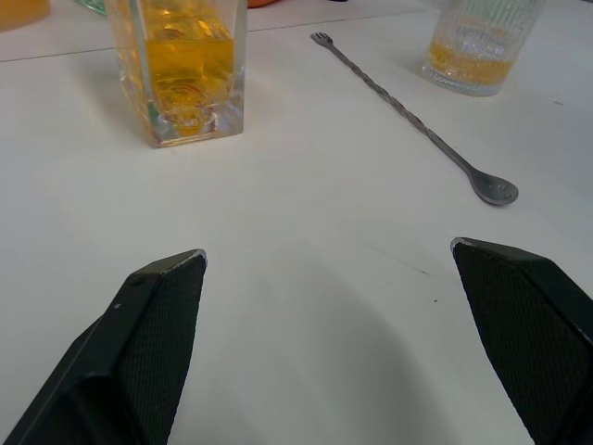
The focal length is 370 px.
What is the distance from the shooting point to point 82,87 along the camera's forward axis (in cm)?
22.7

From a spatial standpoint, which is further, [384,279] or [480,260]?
[384,279]

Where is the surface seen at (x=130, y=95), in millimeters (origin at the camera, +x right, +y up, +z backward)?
(-98, 74, -213)

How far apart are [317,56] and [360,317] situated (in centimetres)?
25.5

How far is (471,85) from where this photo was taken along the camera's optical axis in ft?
0.942

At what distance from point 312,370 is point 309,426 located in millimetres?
17

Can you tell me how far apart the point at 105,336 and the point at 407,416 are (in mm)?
89

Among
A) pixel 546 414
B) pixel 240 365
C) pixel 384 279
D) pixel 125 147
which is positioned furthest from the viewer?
pixel 125 147

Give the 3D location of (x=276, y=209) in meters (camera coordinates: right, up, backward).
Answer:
(-0.009, 0.006, -0.168)

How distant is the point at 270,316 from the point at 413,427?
5.6cm

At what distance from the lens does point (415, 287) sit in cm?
14.3

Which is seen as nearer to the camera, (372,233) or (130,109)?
(372,233)

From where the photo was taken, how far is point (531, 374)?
6.9 cm

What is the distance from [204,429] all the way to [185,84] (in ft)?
0.496

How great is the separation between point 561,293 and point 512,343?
16 mm

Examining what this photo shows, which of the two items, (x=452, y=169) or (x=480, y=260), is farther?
(x=452, y=169)

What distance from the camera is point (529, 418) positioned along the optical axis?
0.231ft

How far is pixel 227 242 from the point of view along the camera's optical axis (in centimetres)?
14.9

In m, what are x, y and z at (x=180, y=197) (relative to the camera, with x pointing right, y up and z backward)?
(-0.053, 0.011, -0.166)

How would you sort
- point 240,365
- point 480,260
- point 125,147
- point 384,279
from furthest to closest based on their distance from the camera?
point 125,147 → point 384,279 → point 240,365 → point 480,260

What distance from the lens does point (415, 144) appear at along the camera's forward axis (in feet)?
0.741

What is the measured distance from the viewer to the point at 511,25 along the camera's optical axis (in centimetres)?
25.7

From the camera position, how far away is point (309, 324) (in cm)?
12.7
